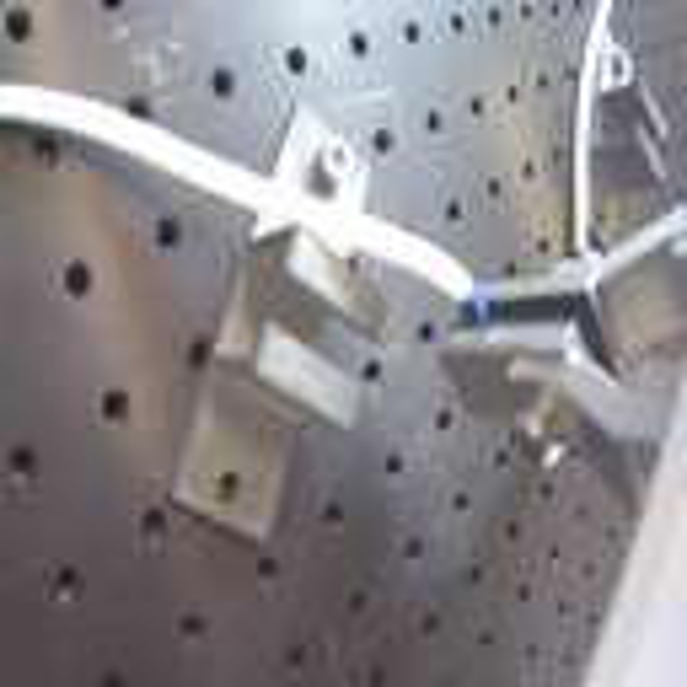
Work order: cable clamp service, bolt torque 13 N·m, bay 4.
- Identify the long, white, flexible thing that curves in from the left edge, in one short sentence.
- It is a white cable.
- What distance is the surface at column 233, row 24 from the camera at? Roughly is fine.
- 14 cm
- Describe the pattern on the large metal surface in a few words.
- Grid of round dark holes
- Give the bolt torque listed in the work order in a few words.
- 13 N·m
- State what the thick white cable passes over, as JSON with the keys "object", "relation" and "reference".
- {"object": "thick white cable", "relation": "over", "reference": "metal bracket"}
